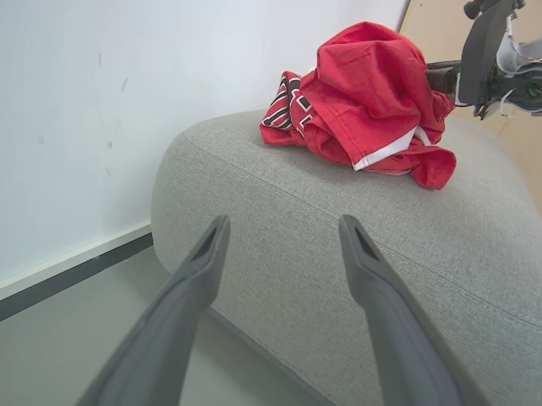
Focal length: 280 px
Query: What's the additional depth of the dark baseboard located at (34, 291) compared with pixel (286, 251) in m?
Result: approx. 0.144 m
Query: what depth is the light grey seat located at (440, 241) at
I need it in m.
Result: approx. 0.263 m
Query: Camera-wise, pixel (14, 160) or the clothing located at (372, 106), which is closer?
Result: the clothing located at (372, 106)
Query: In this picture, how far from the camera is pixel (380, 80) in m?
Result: approx. 0.285 m
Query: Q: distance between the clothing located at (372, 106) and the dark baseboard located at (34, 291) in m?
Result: approx. 0.583 m
